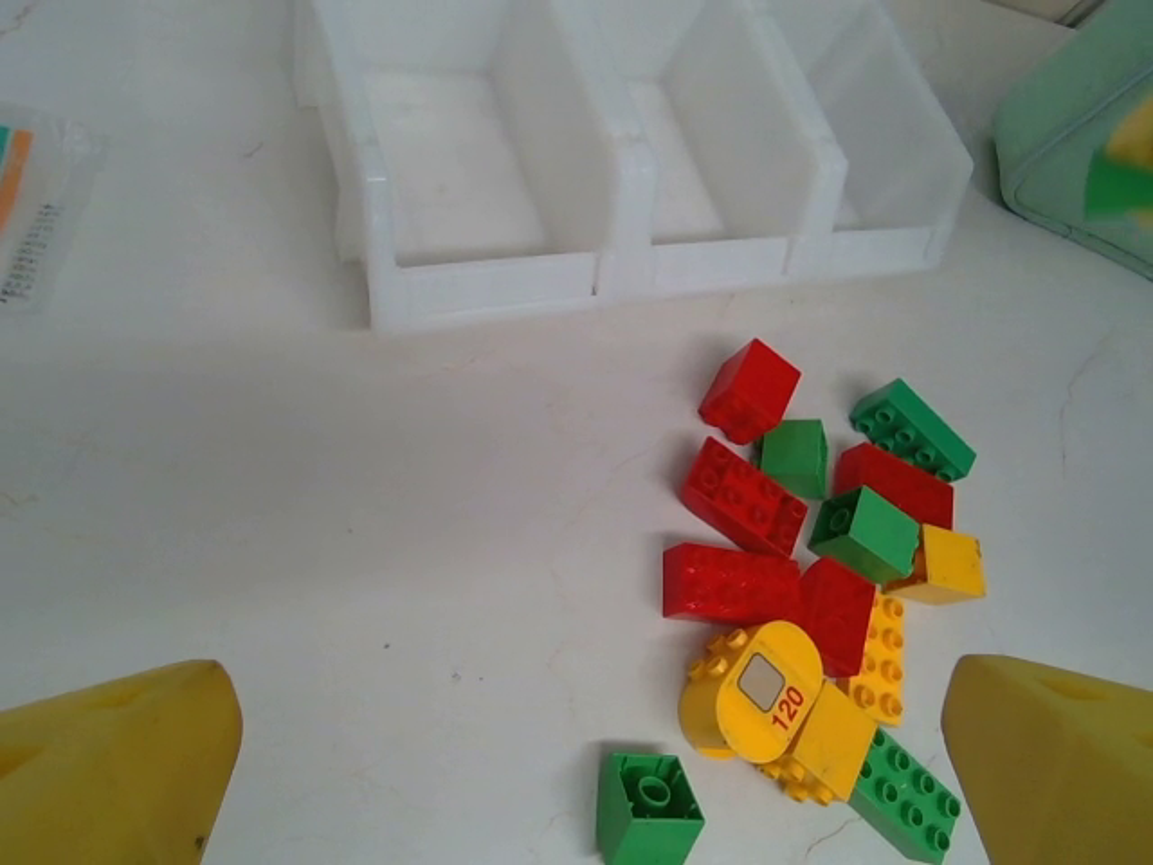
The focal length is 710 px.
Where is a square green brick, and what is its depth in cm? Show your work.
Location: (862, 532)
Opposite edges: (852, 567), (886, 500)
Size in the image = sqrt((886 - 852)^2 + (567 - 500)^2) = 75 px
True size: about 3.9 cm
Distance = focal length * true size / size in the image = 710 * 3.9 / 75 = 36.9 cm
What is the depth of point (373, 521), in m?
0.292
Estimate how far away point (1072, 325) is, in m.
0.540
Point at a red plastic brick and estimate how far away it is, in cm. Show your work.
Location: (746, 400)
Opposite edges: (723, 430), (779, 355)
Size in the image = sqrt((779 - 723)^2 + (430 - 355)^2) = 94 px
True size: about 4.8 cm
Distance = focal length * true size / size in the image = 710 * 4.8 / 94 = 36.3 cm
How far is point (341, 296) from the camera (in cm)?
32.2
